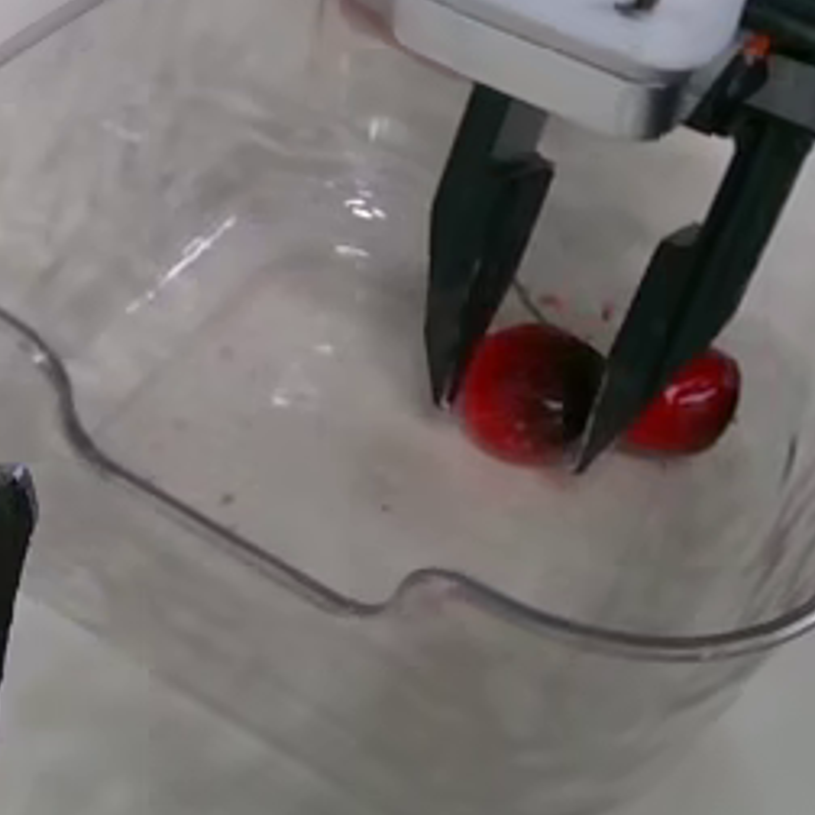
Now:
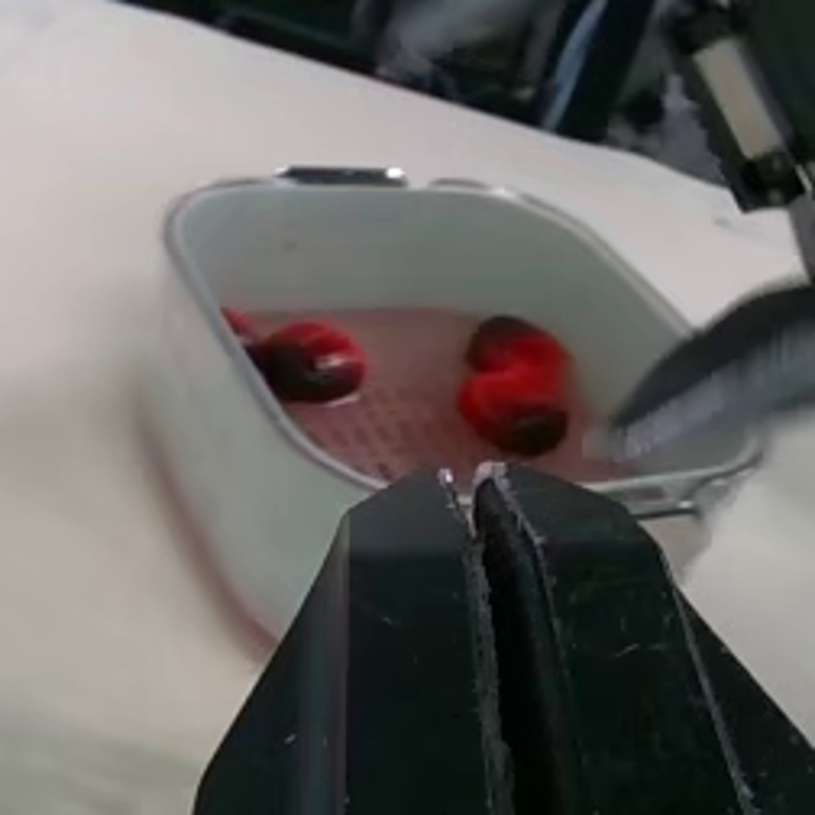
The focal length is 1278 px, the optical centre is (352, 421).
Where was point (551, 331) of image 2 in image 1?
out of view
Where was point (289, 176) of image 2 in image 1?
out of view
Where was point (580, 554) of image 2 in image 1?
on the gripper
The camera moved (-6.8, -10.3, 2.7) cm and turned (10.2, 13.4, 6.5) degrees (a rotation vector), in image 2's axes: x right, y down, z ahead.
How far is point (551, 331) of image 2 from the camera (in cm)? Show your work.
Same point in image 1: out of view, so can't triangulate
Depth by eye ≈ 44.0 cm
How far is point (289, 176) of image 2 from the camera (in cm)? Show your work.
Same point in image 1: out of view, so can't triangulate
Depth by eye ≈ 39.0 cm
